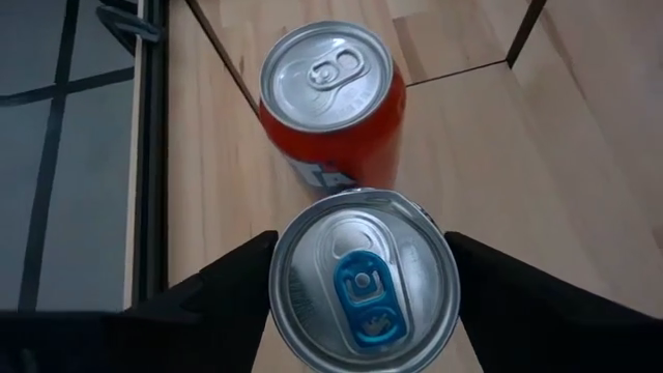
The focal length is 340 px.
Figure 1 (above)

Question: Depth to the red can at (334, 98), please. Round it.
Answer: 5 inches

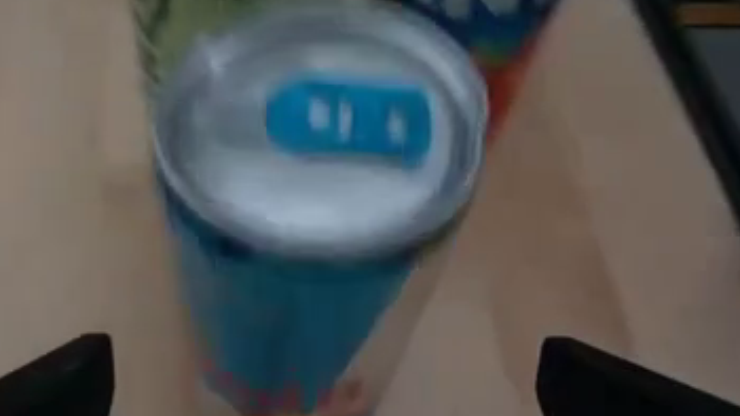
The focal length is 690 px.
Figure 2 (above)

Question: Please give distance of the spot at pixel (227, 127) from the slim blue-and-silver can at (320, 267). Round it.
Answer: 1 inch

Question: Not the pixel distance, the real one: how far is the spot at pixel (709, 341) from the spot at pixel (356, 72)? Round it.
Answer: 8 inches

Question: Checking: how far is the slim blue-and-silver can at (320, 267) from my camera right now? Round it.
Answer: 4 inches

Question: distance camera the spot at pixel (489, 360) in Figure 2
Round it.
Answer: 9 inches

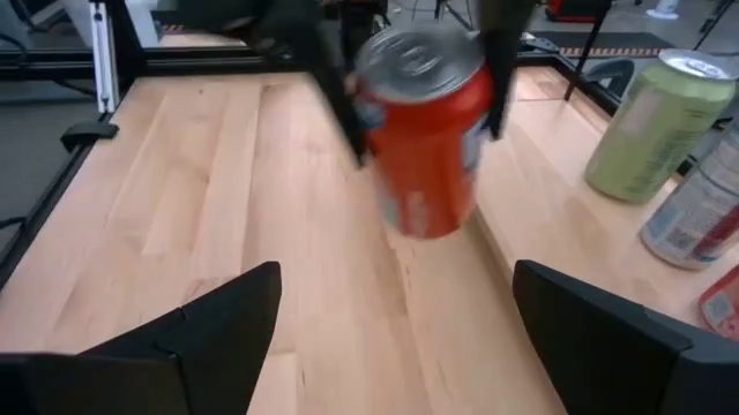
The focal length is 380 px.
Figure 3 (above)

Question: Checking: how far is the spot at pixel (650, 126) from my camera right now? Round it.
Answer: 12 inches

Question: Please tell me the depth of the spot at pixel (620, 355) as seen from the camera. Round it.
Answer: 3 inches

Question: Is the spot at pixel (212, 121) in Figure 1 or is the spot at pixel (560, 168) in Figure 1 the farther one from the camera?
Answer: the spot at pixel (212, 121) in Figure 1

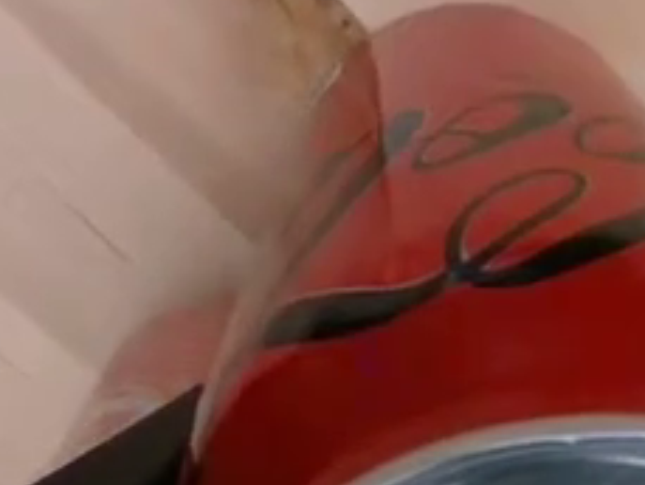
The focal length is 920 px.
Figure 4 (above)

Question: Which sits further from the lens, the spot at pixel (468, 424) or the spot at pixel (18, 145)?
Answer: the spot at pixel (18, 145)

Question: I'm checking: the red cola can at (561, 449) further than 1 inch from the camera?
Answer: yes

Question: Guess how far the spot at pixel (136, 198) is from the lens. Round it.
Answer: 7 inches

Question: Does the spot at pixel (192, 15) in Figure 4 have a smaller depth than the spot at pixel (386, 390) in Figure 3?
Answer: yes

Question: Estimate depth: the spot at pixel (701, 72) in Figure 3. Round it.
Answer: 11 inches

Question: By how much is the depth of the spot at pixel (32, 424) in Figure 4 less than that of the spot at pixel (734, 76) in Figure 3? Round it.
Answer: 3 inches

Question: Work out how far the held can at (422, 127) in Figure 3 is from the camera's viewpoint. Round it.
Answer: 6 inches

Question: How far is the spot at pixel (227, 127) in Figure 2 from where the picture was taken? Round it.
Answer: 4 inches

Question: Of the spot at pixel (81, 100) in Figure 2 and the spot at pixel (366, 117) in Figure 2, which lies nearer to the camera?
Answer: the spot at pixel (366, 117) in Figure 2

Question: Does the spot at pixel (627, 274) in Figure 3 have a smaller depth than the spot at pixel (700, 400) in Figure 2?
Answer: no

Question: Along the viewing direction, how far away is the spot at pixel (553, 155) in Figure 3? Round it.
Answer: 16 inches

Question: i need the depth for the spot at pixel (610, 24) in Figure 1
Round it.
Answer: 12 inches

